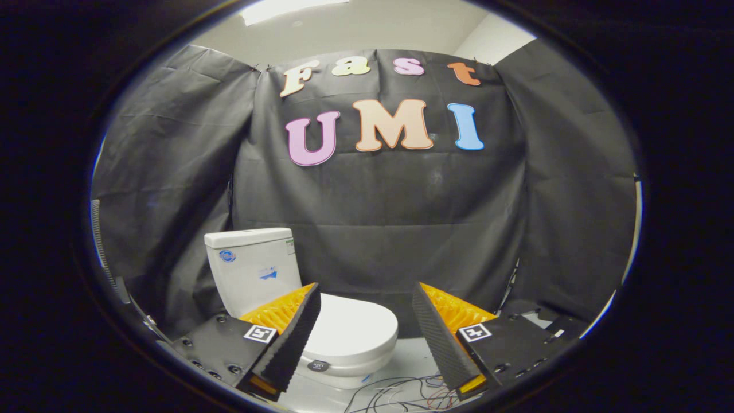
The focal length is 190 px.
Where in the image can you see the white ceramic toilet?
(321, 338)

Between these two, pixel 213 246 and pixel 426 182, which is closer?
pixel 213 246

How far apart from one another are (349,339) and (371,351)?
0.07 m

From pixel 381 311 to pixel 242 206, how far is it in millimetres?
867

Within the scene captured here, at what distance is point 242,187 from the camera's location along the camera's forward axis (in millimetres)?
820

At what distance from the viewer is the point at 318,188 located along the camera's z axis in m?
0.84

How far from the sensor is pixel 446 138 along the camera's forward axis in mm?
740

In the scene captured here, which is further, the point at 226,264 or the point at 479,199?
the point at 479,199

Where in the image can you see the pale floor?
(413,358)

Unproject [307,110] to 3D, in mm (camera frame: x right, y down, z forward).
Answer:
(-333, -620, 797)

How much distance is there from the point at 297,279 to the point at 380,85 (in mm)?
1124

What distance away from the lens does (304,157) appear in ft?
2.69

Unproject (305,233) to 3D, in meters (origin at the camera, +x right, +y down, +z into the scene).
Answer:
(-0.313, 0.105, 0.864)

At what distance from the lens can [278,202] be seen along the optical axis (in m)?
0.86

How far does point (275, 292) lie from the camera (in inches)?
23.78

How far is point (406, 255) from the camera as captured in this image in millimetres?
832

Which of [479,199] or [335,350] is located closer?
[335,350]

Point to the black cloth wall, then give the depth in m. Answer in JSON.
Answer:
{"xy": [401, 229], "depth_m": 0.824}

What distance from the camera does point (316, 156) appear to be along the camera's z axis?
81.1cm

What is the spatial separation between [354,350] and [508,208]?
2.977 ft
